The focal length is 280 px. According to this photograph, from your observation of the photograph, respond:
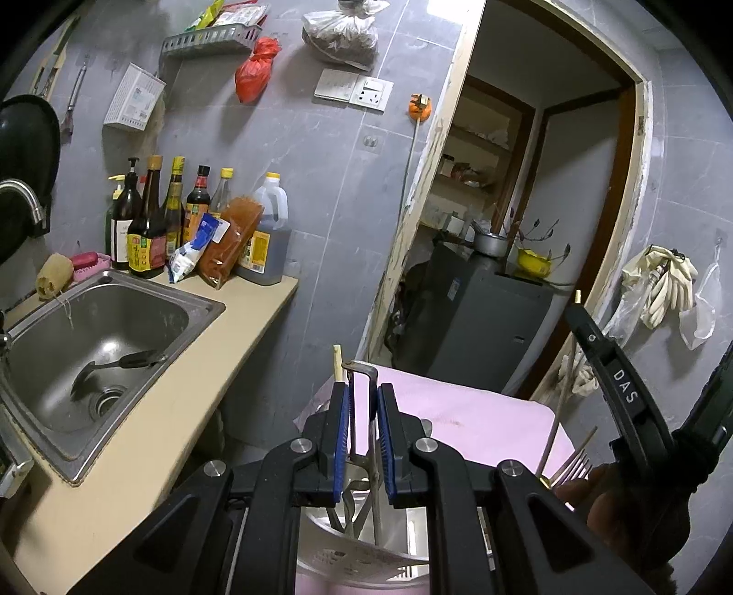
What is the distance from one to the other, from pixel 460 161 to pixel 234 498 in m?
2.164

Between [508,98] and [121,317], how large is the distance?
2.412 metres

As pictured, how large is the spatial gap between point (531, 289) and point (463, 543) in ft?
4.301

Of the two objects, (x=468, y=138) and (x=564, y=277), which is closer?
(x=564, y=277)

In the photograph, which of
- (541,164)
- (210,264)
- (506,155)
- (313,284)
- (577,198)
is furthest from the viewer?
(506,155)

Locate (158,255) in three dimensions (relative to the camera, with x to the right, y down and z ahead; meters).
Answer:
(-0.450, -0.140, 0.494)

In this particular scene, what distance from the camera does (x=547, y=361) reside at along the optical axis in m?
0.912

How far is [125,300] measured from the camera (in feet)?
1.470

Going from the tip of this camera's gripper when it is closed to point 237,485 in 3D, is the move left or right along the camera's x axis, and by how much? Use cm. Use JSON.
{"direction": "left", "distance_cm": 3.5}

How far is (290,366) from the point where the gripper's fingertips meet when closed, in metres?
0.750

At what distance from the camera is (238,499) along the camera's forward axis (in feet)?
0.204

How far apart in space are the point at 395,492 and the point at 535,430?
510mm

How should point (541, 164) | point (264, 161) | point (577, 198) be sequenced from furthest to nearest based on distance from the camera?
1. point (541, 164)
2. point (577, 198)
3. point (264, 161)

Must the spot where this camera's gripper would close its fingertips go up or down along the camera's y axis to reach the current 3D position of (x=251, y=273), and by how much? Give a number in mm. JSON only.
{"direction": "up", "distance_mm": 140}

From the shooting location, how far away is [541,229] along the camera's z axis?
1.346m

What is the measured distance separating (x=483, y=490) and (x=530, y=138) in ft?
7.368

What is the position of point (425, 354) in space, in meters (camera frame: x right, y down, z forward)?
(0.311, 0.172, 1.349)

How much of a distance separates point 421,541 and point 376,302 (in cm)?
60.2

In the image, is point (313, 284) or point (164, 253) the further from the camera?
point (313, 284)

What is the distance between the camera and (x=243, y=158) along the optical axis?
577 millimetres

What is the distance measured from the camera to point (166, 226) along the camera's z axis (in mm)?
492

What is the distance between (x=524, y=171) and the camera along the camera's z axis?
5.053 feet

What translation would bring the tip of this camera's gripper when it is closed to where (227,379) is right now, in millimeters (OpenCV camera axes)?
(-182, 47, 213)

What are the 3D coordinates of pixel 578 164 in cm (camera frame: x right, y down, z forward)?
(115.8, -82.3, 99.9)

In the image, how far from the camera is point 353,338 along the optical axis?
0.794m

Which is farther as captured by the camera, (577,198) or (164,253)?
(577,198)

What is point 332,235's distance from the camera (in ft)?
2.191
